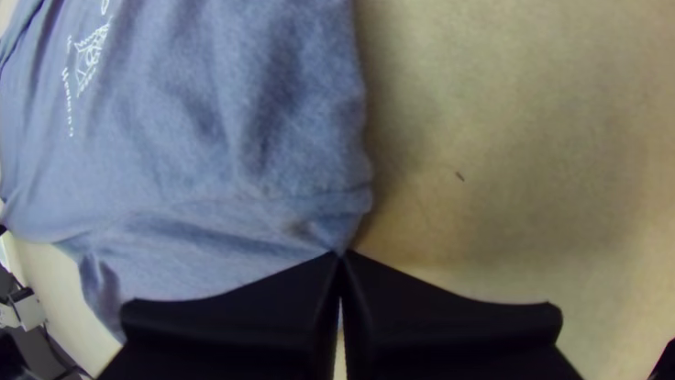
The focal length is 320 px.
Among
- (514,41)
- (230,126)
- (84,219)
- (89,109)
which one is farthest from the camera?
(84,219)

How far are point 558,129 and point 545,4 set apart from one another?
4.4 centimetres

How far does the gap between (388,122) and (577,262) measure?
89mm

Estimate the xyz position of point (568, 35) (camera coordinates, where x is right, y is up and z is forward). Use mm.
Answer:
(79, 52, 76)

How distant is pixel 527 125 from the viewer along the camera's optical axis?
0.088 metres

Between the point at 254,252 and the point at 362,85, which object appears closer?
the point at 362,85

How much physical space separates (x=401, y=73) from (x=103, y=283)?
0.239m

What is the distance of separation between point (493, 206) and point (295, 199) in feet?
0.226

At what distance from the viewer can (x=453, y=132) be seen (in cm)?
9.7

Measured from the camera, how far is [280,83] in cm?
10.2

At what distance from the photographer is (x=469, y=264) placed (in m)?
0.104

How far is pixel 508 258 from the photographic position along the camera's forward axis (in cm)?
9.9

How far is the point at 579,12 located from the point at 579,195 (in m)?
0.066

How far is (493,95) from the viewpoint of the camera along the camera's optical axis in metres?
0.090

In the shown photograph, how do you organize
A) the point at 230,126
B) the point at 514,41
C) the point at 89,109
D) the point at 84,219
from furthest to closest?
the point at 84,219 > the point at 89,109 > the point at 230,126 > the point at 514,41

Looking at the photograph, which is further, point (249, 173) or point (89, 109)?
point (89, 109)

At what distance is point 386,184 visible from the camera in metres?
0.108

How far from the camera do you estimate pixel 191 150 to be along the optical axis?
4.85 inches

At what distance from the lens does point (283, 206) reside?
0.112 m

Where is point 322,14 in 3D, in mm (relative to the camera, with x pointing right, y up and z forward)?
(-5, 59, 94)

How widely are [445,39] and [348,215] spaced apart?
68mm

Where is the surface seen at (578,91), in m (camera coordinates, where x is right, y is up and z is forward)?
(0.081, 0.032, 0.079)
